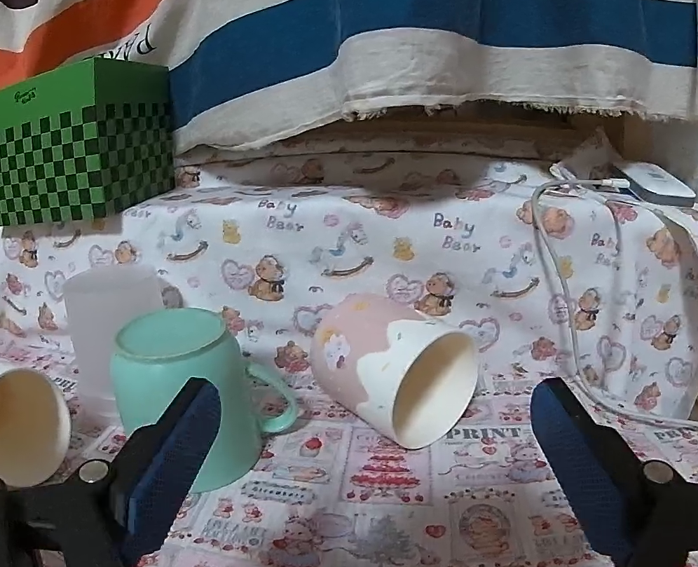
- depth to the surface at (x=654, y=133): 13.8 inches
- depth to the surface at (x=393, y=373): 9.3 inches
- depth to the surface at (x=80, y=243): 13.3 inches
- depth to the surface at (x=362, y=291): 13.2 inches
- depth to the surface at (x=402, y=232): 12.3 inches
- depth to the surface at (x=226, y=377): 9.1 inches
